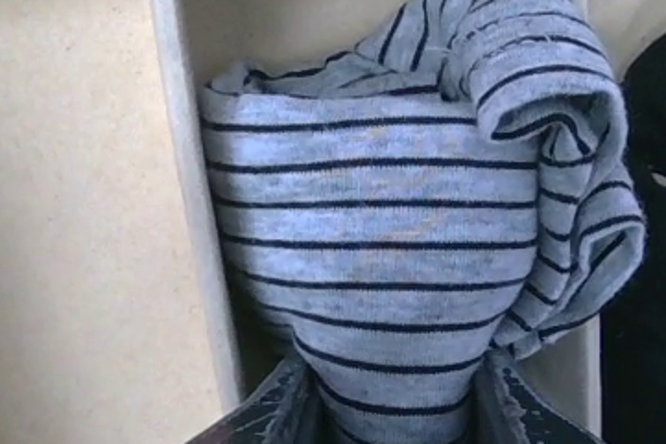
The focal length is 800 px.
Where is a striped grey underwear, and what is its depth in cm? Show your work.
Location: (430, 222)
Edge pixels: (294, 344), (637, 262)
Span in pixels = √((637 - 294)² + (344 - 262)²) = 353 px
Real span ≈ 5.4 cm
Depth = focal length × real span / span in pixels = 800 × 5.4 / 353 = 12.2 cm
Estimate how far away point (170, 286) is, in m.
0.159
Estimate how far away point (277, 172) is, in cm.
11.3
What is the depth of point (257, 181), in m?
0.114
